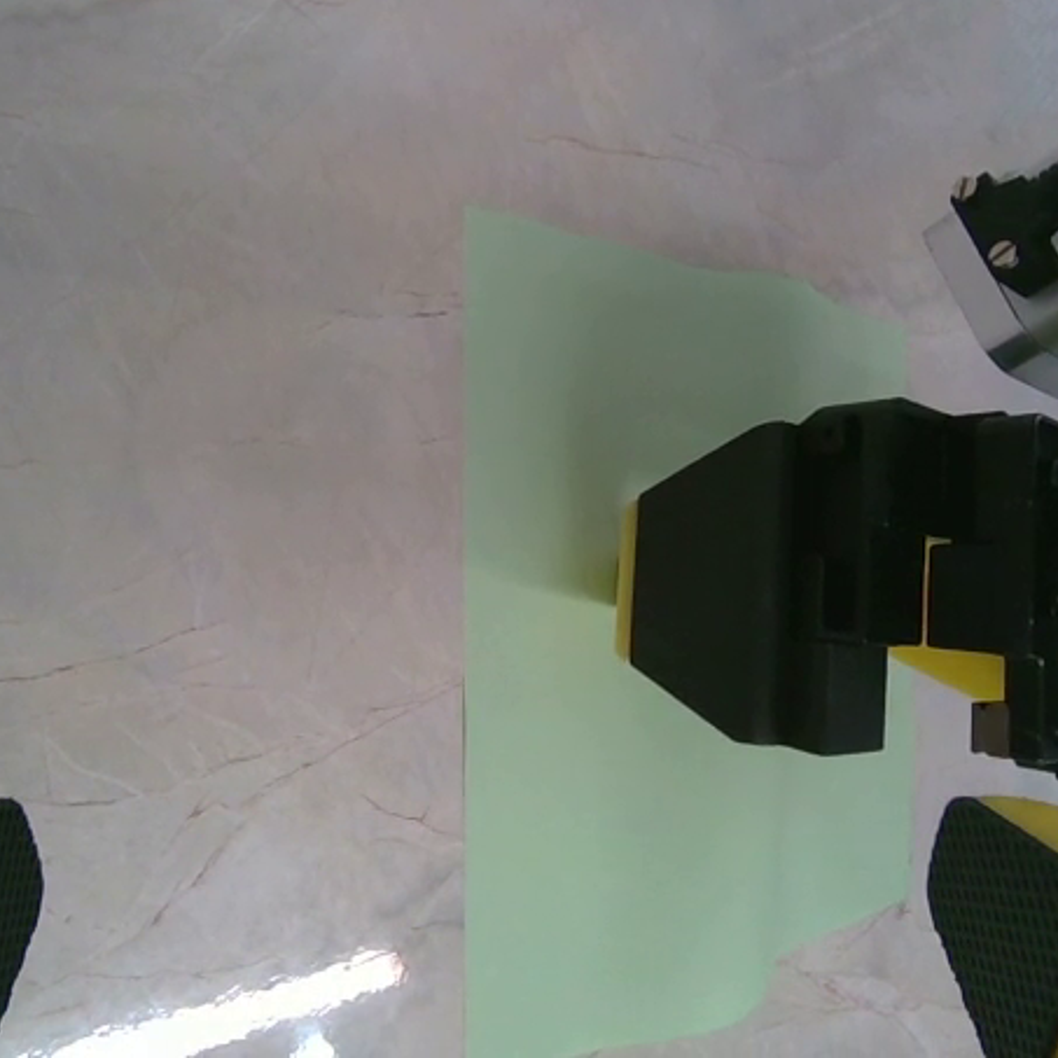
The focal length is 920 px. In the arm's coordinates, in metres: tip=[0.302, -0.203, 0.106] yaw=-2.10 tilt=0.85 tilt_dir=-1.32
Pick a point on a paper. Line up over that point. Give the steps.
Paper: at (673, 848)
Where the gripper would land: (162, 740)
Offset right in the image ≈ 0.135 m
Offset up in the image ≈ -0.041 m
Image right, in the arm's axes = (cos(yaw), sin(yaw)) = (cos(-2.10), sin(-2.10)) = (-0.505, -0.863)
Image up, in the arm's axes = (-sin(yaw), cos(yaw)) = (0.863, -0.505)
Move = offset right × image right + offset up × image up = 0.135 × (-0.505, -0.863) + (-0.041) × (0.863, -0.505) = (-0.104, -0.096) m
Goal = tip + move = (0.302, -0.203) + (-0.104, -0.096) = (0.198, -0.299) m
Distance to move = √((-0.104)² + (-0.096)²) = 0.142 m
Already lined up (within 0.02 m)? 0.142 ≥ 0.02, so no
